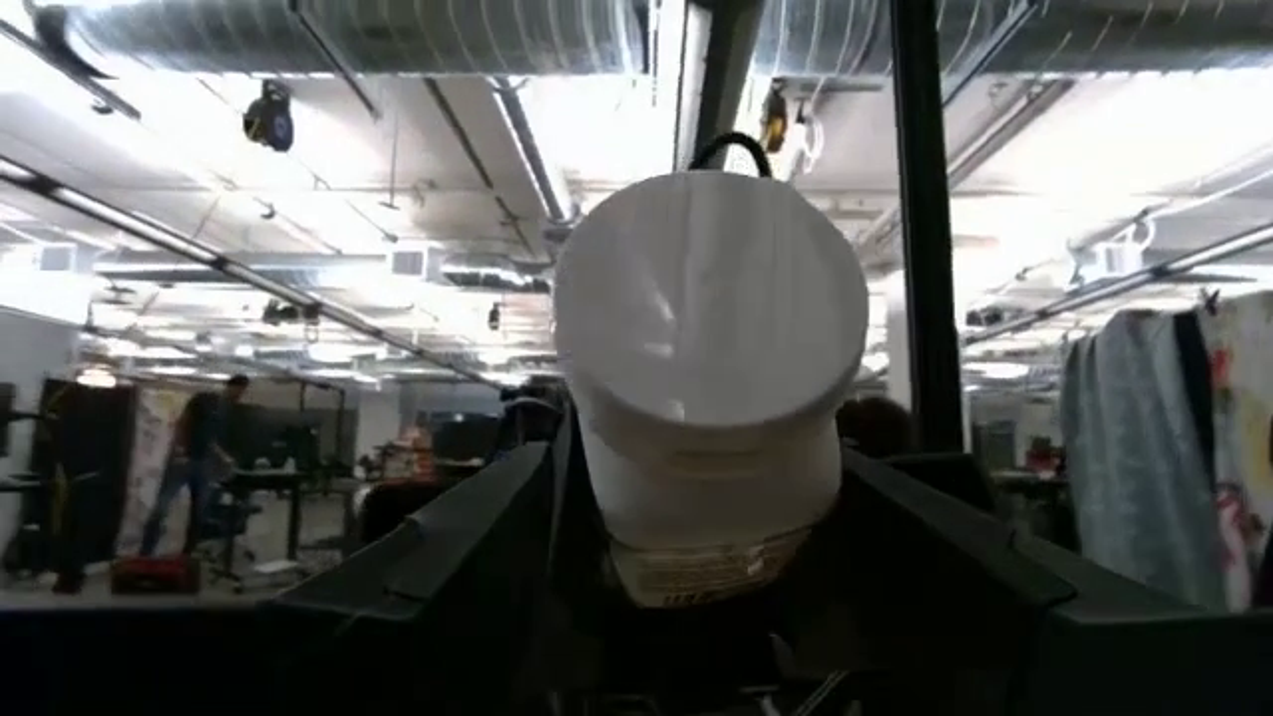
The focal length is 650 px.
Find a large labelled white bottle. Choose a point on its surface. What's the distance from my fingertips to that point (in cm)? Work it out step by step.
Where the fingertips would meet: pixel (700, 475), depth ≈ 11.0 cm
Large labelled white bottle: pixel (709, 297), depth ≈ 8.2 cm
Forward = object depth - fingertip depth = 8.2 - 11.0 = -2.8 cm
Right of the fingertips ≈ -0.1 cm
Down from the fingertips ≈ -2.7 cm
Straight-line distance = sqrt(forward^2 + right^2 + down^2) = sqrt((-2.8)^2 + (-0.1)^2 + (-2.7)^2) = 3.9 cm
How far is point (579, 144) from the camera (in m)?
3.214
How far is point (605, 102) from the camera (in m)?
2.870
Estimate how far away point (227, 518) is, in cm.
470.2
